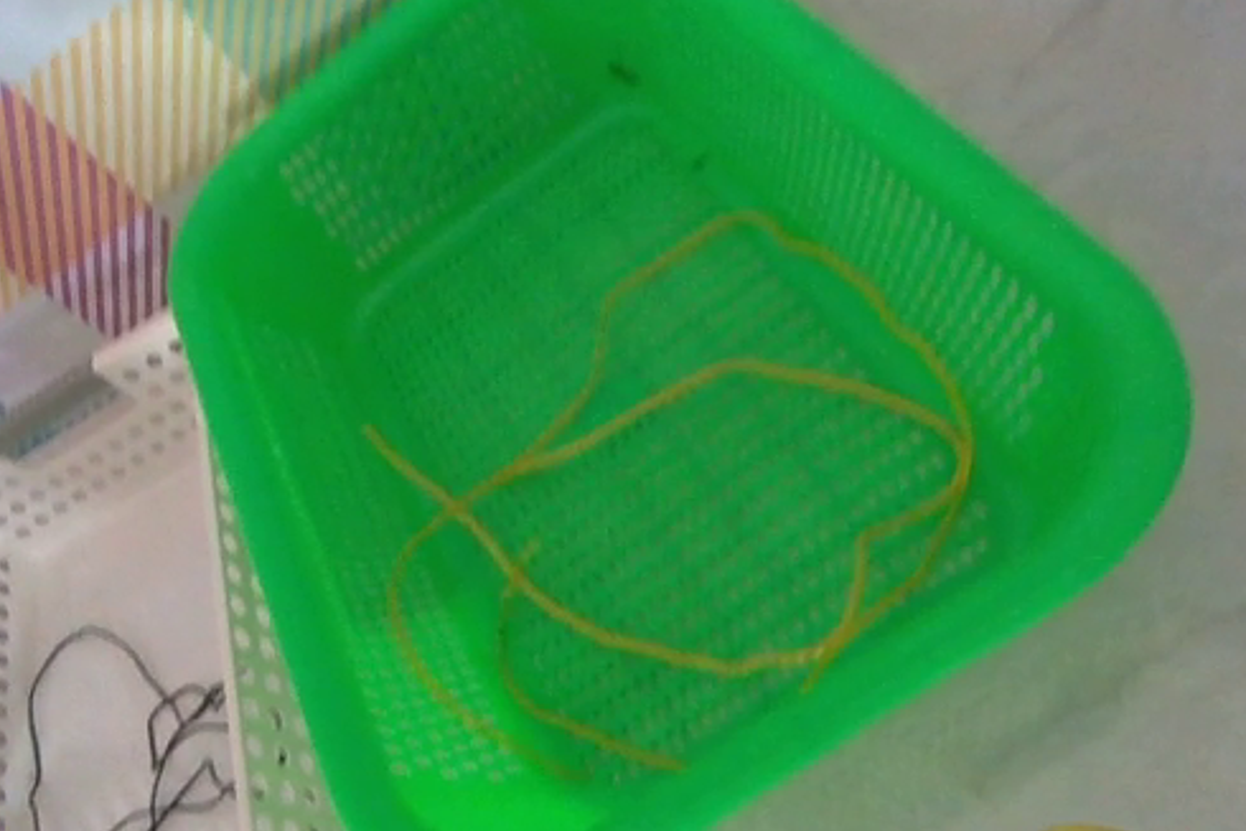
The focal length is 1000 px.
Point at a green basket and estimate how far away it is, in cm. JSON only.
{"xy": [397, 263], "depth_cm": 51.6}
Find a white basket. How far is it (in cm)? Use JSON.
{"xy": [69, 519], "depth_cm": 56.1}
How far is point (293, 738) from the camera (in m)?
0.385
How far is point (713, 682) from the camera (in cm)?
35.7
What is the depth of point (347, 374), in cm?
49.3
